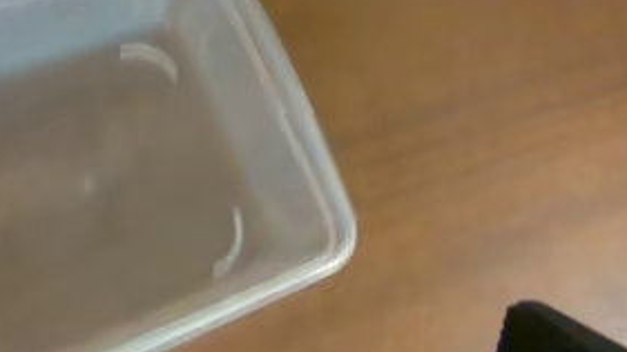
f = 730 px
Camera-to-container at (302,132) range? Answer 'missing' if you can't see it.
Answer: 13.9 in
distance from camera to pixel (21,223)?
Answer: 15.4 in
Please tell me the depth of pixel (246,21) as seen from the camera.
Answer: 14.3 in
